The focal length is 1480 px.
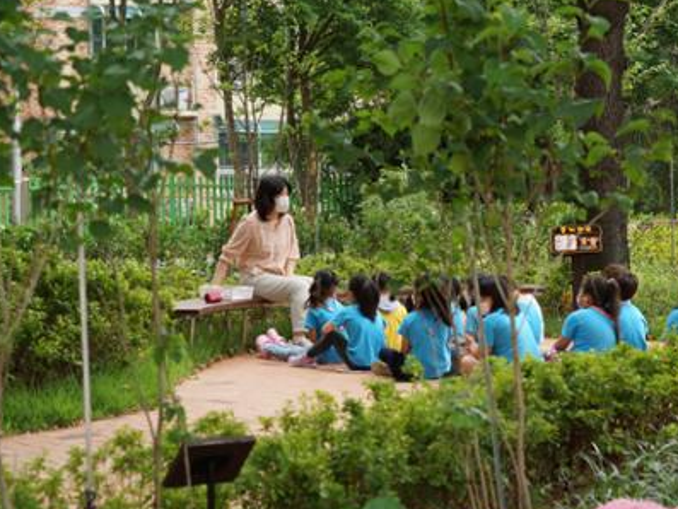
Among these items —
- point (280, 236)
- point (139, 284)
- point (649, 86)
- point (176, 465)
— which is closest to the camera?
point (176, 465)

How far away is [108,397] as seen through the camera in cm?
933

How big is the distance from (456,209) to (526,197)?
0.25 m

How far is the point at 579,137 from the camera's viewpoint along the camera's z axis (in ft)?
15.0

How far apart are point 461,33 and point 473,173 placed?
1.56ft

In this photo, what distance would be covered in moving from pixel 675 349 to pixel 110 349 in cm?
432

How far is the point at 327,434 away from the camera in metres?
5.39

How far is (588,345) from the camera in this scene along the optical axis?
30.3 feet

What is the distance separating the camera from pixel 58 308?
9.60 metres

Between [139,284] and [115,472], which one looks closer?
[115,472]

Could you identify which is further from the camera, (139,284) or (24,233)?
(24,233)

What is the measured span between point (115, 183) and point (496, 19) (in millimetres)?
1177

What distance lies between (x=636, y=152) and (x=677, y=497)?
1673 mm

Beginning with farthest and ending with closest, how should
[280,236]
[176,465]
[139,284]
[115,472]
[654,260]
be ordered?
1. [654,260]
2. [280,236]
3. [139,284]
4. [115,472]
5. [176,465]

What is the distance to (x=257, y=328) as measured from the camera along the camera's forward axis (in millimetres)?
12971

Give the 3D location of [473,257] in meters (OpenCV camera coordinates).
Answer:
(0.44, 0.01, 4.88)

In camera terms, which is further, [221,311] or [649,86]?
[649,86]

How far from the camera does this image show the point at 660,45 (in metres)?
35.2

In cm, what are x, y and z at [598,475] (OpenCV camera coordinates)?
(103, 88, 590)

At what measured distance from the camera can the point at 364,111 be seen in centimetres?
493

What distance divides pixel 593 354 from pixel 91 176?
3.25 meters

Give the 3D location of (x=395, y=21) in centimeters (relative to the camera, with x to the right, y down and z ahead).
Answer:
(84, -348, 2226)

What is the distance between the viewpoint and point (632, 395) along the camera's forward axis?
650 cm
